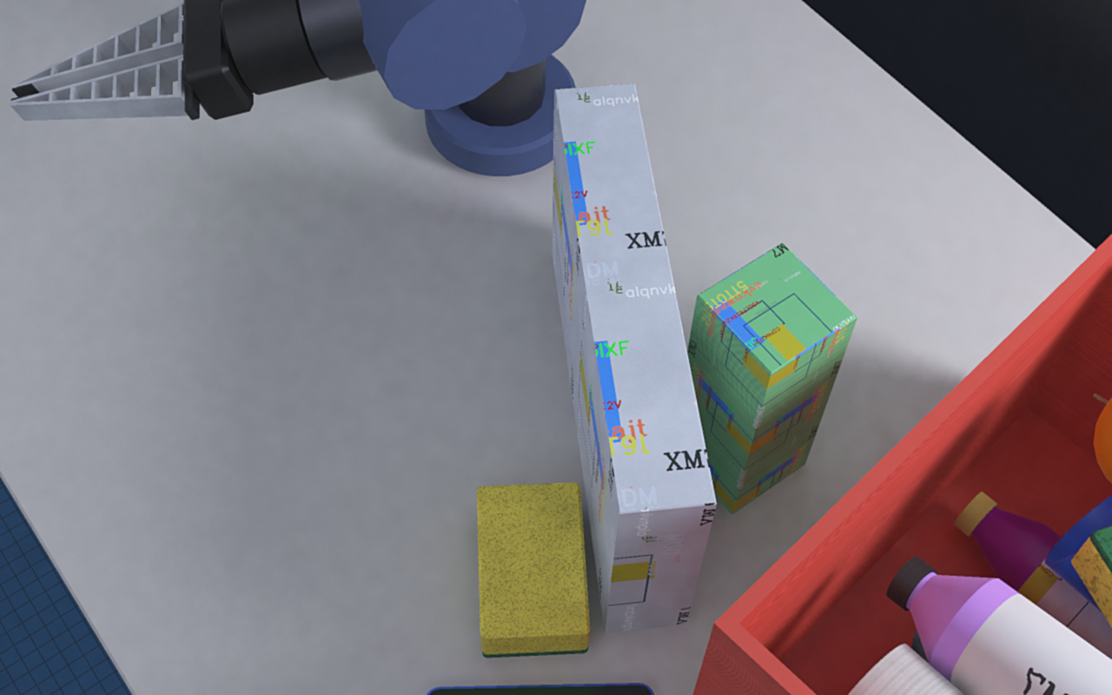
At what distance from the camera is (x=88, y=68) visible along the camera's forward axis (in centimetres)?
91.1

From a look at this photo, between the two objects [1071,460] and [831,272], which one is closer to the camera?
[1071,460]

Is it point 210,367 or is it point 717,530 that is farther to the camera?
point 210,367

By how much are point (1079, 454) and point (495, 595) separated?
441 mm

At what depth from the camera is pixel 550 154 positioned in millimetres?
1139

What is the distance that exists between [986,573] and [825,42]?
20.11 inches

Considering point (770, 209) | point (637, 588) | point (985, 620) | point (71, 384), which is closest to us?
point (985, 620)

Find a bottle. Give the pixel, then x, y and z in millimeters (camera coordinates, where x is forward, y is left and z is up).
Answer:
(1028, 570), at (914, -312, -147)

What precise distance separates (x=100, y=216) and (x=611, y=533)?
1.770ft

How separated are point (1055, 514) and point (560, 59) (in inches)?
22.10

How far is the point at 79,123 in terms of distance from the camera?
116.9 centimetres

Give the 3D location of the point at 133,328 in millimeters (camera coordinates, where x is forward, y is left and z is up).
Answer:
(1060, 324, 14)

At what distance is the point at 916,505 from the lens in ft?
3.021

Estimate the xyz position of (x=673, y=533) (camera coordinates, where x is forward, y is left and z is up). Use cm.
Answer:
(80.7, -6.9, -10.9)

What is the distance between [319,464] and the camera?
1000 millimetres

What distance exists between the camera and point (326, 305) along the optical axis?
107.4cm

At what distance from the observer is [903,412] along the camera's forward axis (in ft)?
3.377

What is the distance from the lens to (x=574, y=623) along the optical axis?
0.897 m
